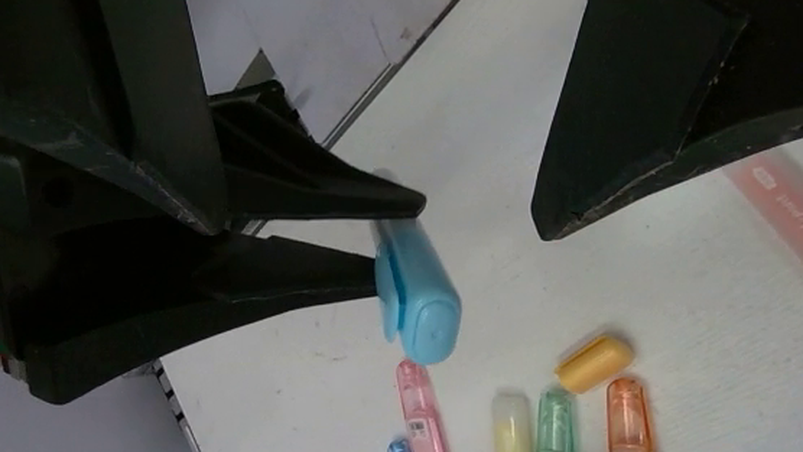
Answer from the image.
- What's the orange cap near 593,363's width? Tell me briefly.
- Approximately 2.2 centimetres.
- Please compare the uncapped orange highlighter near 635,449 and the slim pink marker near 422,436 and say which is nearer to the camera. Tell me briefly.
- It looks like the uncapped orange highlighter is nearer.
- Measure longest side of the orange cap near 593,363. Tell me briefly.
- Somewhere around 4.5 centimetres.
